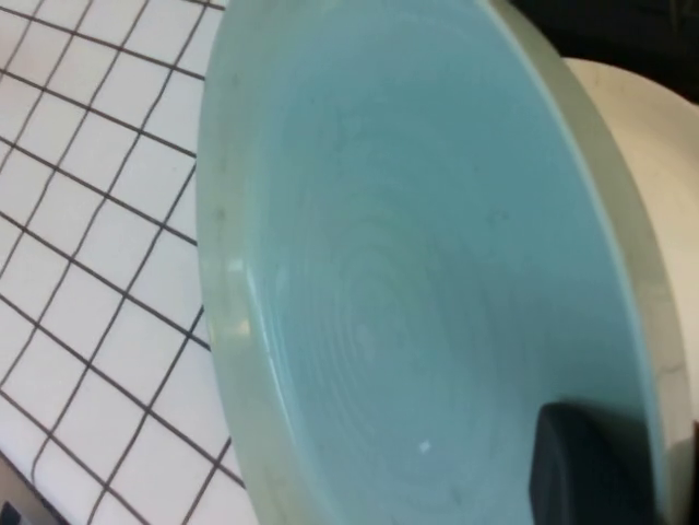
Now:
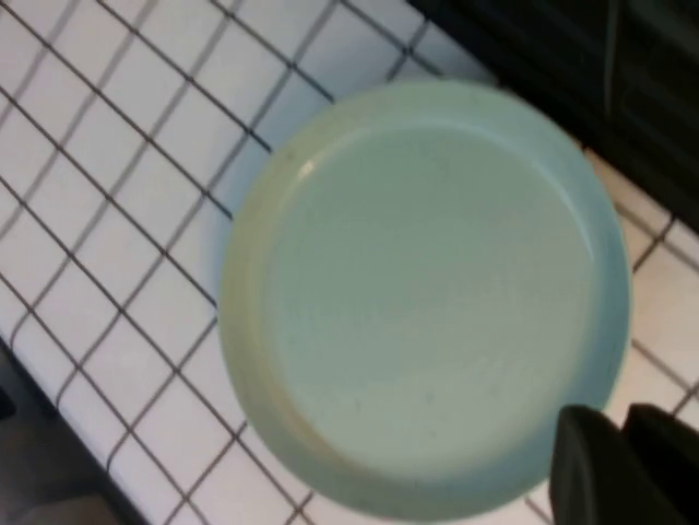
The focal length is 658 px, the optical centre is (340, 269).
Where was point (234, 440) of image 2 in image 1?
out of view
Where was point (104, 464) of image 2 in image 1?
out of view
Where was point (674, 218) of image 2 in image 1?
out of view
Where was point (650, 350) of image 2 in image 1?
out of view
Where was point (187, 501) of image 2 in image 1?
out of view
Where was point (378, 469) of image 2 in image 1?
out of view
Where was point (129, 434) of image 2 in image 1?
out of view
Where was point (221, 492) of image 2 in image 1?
out of view
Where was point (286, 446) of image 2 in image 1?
out of view
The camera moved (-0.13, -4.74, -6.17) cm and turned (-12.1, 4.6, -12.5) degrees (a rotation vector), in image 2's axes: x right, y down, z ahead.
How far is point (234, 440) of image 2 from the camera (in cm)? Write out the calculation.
Same point in image 1: out of view, so can't triangulate
Depth: about 43.3 cm
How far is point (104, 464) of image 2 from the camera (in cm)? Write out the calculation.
Same point in image 1: out of view, so can't triangulate
Depth: about 46.0 cm
